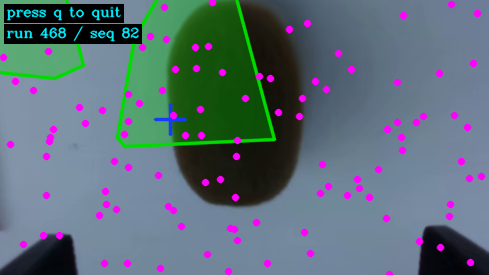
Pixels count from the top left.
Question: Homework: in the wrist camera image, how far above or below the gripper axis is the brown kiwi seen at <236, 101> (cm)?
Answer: up 1.6 centimeters

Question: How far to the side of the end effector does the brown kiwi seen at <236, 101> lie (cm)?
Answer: left 0.2 centimeters

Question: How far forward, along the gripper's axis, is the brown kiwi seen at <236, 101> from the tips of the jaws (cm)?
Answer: around 7.1 centimeters

